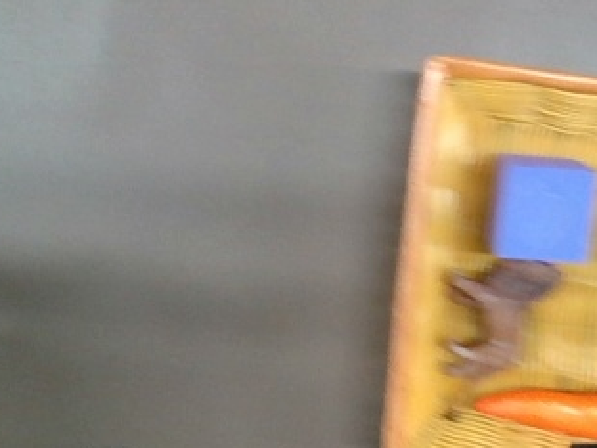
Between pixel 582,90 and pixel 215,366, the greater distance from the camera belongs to pixel 215,366.
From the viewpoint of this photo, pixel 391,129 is 0.54 m away.
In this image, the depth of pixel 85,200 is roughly 0.59 m.
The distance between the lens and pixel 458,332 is 0.53 m.
